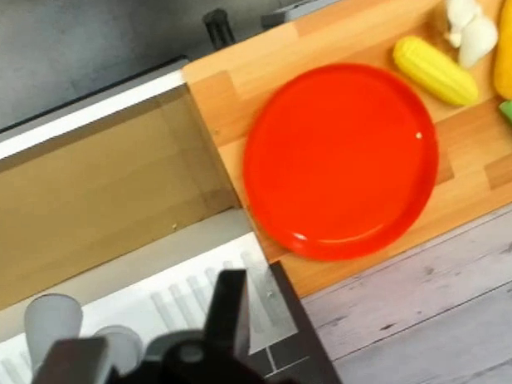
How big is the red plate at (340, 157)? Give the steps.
True size ≈ 17.7 cm
Edge pixels: (340, 64), (340, 258)
Size in the image = 258 − 64 = 194 px
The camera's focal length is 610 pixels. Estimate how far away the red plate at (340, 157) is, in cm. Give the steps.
Distance from the camera = focal length × true size ÷ size in the image = 610 × 17.7 ÷ 194 = 55.7 cm
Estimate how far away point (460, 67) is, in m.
0.548
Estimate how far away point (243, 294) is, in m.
0.137
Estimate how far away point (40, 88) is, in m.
1.024
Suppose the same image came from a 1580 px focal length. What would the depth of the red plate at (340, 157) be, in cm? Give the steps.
Distance from the camera = focal length × true size ÷ size in the image = 1580 × 17.7 ÷ 194 = 144.2 cm
